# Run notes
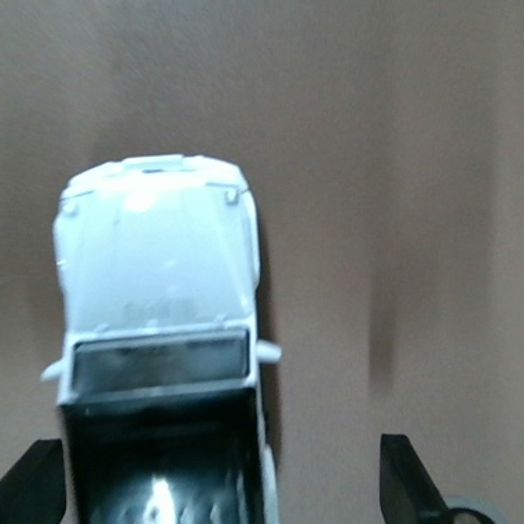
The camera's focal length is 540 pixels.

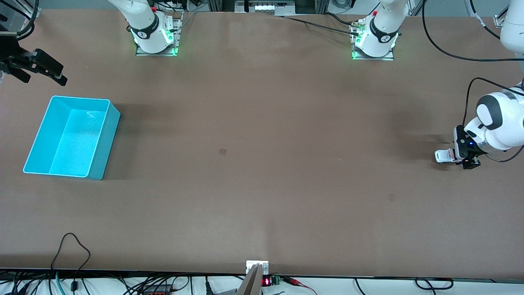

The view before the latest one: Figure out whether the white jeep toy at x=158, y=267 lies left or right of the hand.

Left

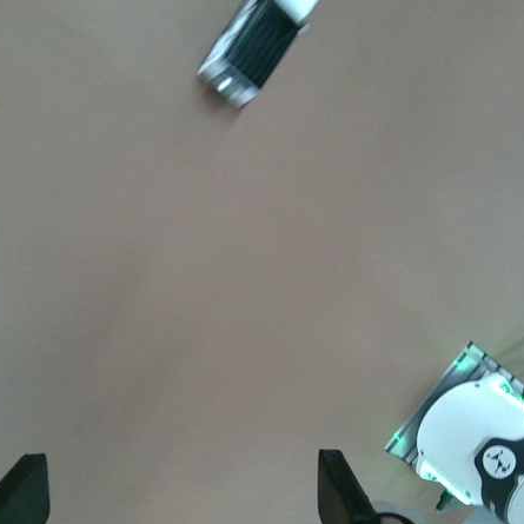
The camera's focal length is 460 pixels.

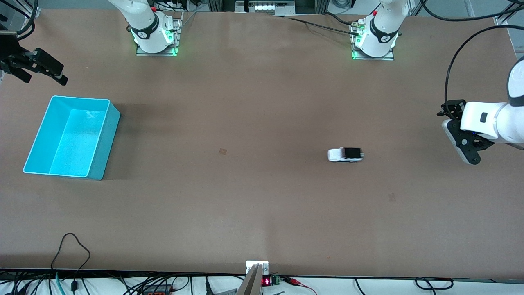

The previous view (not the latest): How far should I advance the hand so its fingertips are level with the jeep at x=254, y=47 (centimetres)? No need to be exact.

~24 cm

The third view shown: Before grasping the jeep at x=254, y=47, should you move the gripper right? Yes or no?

Yes

